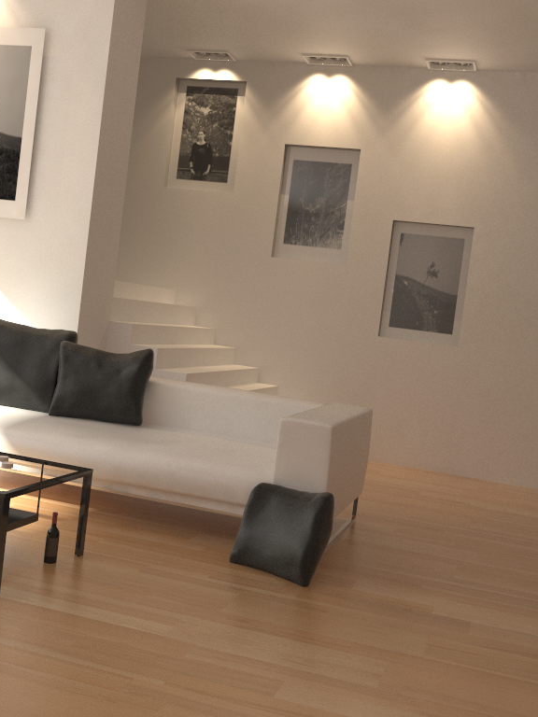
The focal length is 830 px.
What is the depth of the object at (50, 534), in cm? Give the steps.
Edge pixels: (55, 511), (49, 563)
Physical size ≈ 24.6 cm
Apparent size = √((55 - 49)² + (563 - 511)²) = 52 px
Depth = focal length · physical size / apparent size = 830 · 24.6 / 52 = 392.7 cm
